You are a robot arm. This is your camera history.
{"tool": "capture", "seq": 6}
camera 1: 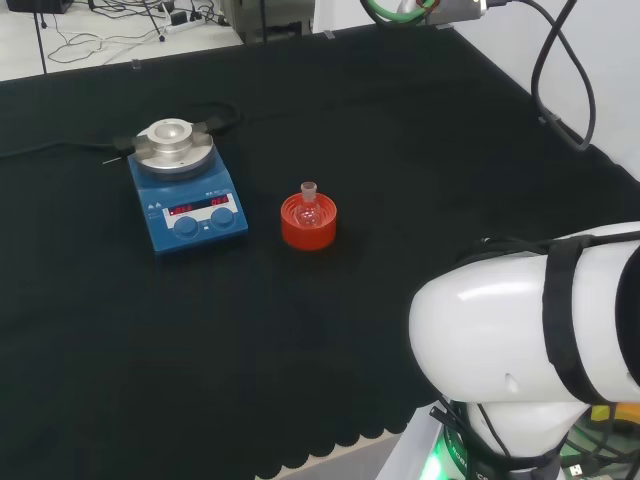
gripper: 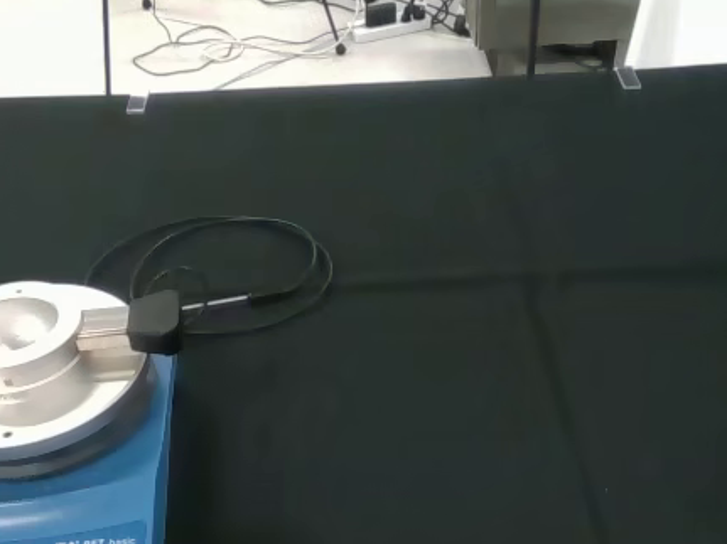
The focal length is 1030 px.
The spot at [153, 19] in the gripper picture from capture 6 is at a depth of 286.5 centimetres.
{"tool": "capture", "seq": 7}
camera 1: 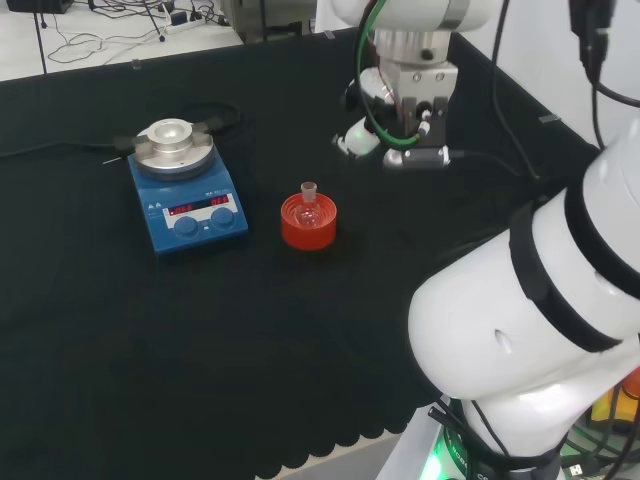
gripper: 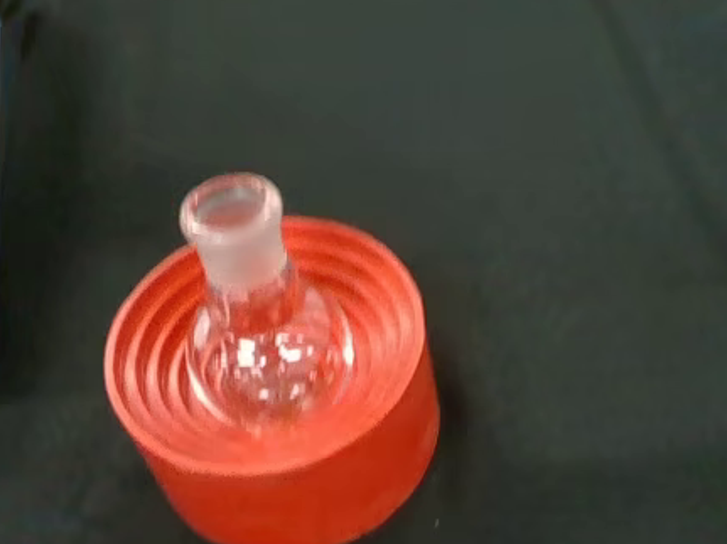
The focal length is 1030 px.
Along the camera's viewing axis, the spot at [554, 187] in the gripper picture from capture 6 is 88.9 centimetres out.
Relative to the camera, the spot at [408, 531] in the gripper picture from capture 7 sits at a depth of 30.1 centimetres.
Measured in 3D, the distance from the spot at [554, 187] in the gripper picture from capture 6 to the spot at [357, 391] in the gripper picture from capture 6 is 29.6 centimetres.
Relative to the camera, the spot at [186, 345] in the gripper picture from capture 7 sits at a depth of 30.6 centimetres.
